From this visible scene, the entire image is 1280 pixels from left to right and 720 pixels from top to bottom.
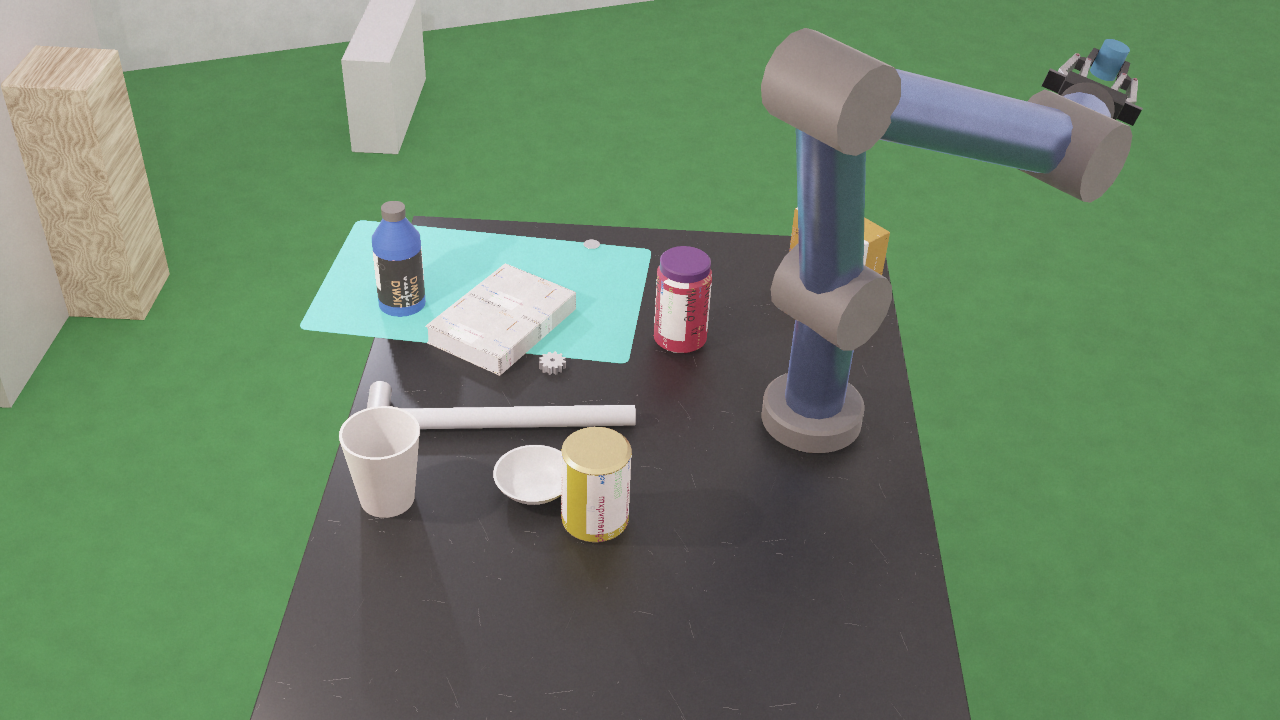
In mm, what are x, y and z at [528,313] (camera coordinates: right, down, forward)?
(-145, -60, 1700)

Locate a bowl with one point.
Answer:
(530, 474)

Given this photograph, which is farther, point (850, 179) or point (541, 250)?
point (541, 250)

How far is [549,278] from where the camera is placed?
1810mm

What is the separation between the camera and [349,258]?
1.830m

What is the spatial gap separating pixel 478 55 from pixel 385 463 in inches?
111.26

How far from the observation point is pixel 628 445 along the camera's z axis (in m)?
1.393

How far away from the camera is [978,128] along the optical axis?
4.395ft

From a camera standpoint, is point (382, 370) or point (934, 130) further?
point (382, 370)

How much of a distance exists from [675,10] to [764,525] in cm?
314.3

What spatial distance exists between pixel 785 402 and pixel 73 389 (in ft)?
5.871

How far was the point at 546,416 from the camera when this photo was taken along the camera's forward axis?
1.556 m

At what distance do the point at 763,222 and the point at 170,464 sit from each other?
5.090 ft

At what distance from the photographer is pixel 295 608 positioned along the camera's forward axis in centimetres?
134.4

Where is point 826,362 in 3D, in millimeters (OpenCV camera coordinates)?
(213, 3, 1495)

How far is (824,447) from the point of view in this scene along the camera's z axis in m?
1.544

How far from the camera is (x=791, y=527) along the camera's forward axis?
57.42 inches

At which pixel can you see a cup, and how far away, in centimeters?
[387,475], 139.7 centimeters

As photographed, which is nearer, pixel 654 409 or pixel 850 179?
pixel 850 179
